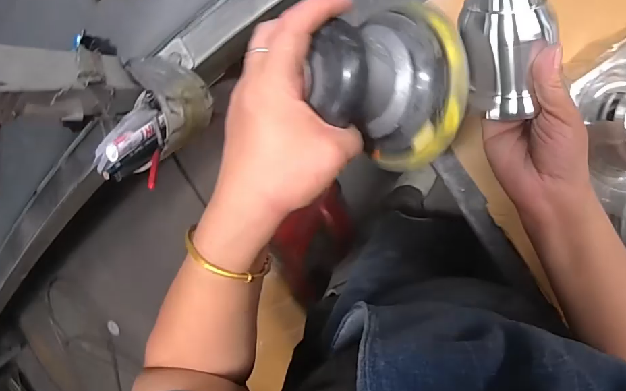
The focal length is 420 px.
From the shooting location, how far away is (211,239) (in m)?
0.25

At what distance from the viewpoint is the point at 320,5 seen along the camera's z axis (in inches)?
8.02

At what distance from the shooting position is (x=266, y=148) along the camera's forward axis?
0.22 metres

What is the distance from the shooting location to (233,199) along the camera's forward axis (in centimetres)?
23.4

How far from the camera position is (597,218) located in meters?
0.23

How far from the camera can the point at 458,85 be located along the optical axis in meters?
0.23

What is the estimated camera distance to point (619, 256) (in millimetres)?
229

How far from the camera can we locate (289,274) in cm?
71.7

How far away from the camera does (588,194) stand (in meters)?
0.23
